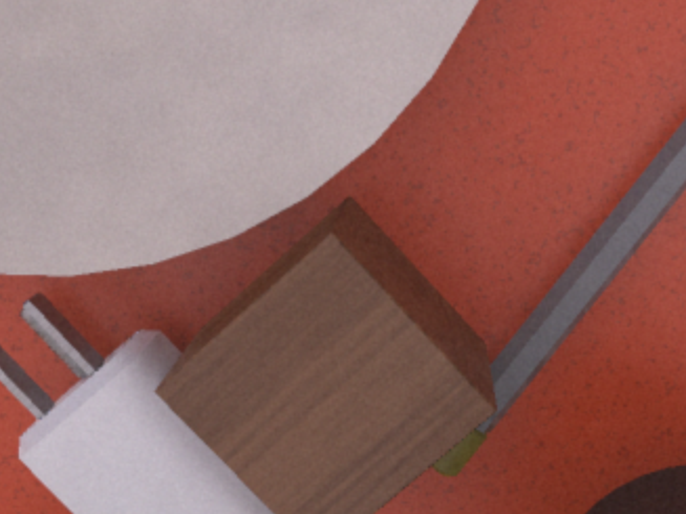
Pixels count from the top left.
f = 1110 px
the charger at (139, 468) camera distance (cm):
19.9
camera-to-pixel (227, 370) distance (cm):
18.0
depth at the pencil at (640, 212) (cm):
20.1
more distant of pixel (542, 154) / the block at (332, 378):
pixel (542, 154)
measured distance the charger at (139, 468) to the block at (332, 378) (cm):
4.3
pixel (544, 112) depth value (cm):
20.6
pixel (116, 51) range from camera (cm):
20.6
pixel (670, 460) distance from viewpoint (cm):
21.8
